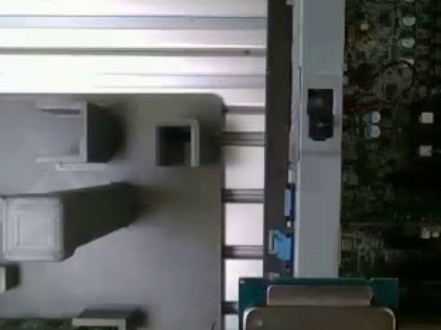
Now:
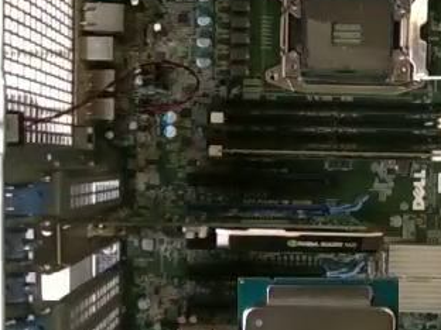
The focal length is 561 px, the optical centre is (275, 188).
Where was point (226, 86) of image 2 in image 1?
[426, 87]
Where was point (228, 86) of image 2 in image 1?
[428, 87]
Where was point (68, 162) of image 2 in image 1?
hidden
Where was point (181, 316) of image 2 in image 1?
hidden
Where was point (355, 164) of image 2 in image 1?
out of view
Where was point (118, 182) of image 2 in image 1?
hidden
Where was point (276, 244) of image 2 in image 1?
out of view
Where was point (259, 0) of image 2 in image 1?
out of view
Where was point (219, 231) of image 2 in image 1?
out of view
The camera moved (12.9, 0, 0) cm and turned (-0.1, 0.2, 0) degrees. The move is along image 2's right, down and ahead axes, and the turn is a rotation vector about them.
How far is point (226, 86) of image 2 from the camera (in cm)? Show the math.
In image 1: (426, 87)
Lens distortion: small
Corrected for the turn = (426, 87) rotated by (0.1, -0.2, 0) degrees = (424, 86)
Shift in x = 424 - 226 = 198 px
Pixels from centre = 424 - 275 = 149 px
Depth = (focal length * move right - pixels from centre * move ahead) / shift = (561 * 12.9 - 149 * 0) / 198 = (7236.9 - 0) / 198 = 7236.9 / 198 = 36.5 cm
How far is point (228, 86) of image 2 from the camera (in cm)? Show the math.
In image 1: (428, 87)
Lens distortion: small
Corrected for the turn = (428, 87) rotated by (0.1, -0.2, 0) degrees = (426, 86)
Shift in x = 426 - 228 = 198 px
Pixels from centre = 426 - 275 = 151 px
Depth = (focal length * move right - pixels from centre * move ahead) / shift = (561 * 12.9 - 151 * 0) / 198 = (7236.9 - 0) / 198 = 7236.9 / 198 = 36.5 cm
